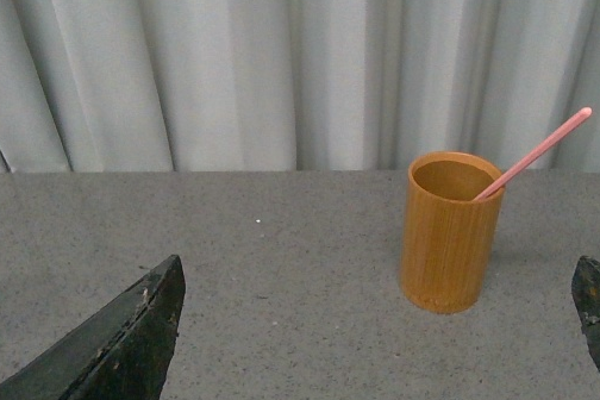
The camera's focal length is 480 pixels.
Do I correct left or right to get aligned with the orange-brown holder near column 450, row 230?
right
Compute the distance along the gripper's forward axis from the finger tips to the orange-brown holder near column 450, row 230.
9.1 in
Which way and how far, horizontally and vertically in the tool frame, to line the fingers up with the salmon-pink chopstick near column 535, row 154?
right 5.7 in, down 4.1 in
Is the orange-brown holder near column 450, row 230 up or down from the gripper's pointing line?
down
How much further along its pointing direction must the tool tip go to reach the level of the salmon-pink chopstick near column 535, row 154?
9.3 in
